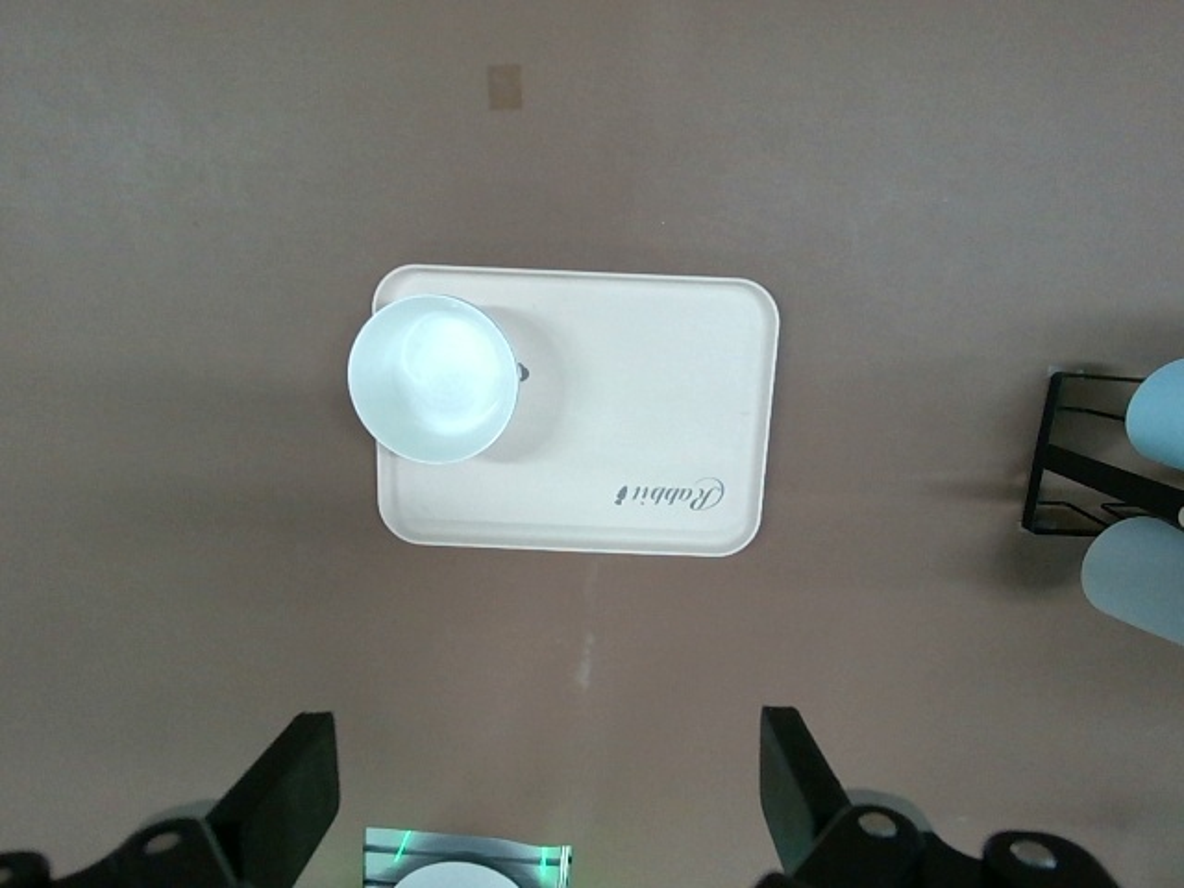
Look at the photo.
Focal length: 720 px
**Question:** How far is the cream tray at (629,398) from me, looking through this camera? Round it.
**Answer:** 56 cm

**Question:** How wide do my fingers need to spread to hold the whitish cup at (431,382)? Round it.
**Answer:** 12 cm

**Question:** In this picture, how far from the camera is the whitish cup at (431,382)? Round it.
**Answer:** 54 cm

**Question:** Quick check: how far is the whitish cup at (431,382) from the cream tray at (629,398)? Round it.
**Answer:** 15 cm

